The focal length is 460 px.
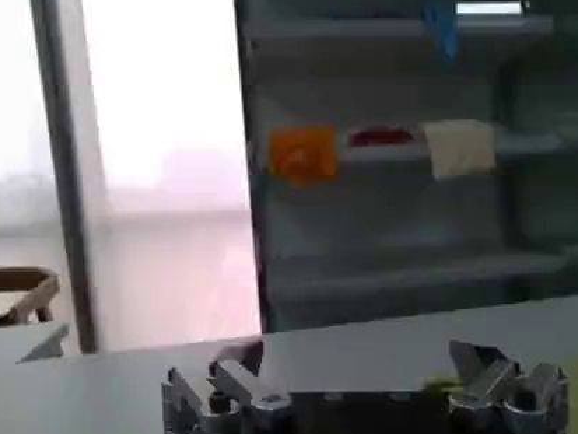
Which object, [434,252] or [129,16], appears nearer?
[434,252]

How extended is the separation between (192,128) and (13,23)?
28.54 inches

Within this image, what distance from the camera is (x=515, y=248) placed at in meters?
1.487

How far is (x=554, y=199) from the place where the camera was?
1.588 metres

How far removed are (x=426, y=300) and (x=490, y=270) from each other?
0.386 m

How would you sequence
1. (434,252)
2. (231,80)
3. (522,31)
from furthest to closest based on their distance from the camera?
(231,80) → (434,252) → (522,31)

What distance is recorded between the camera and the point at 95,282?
1.834 m

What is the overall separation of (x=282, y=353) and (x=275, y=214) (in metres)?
0.994

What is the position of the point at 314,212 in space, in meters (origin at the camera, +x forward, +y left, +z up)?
(1.618, -0.091, 0.016)

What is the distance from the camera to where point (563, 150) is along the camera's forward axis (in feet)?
4.302

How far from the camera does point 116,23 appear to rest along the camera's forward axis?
1768 millimetres

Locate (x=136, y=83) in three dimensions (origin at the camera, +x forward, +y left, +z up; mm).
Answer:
(1781, 559, 492)

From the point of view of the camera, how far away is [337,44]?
52.55 inches

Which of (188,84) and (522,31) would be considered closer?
(522,31)

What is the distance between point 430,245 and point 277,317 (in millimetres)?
598

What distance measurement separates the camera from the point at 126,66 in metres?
1.778

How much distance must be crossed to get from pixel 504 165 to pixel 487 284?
0.441 m

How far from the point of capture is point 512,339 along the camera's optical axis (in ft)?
1.967

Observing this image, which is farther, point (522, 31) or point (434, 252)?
point (434, 252)

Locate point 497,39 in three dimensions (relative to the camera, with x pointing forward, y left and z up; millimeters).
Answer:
(1345, -623, 529)

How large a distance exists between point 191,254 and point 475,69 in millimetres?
1263

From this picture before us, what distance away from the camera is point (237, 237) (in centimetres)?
181.1

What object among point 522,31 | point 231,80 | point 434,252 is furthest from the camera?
point 231,80
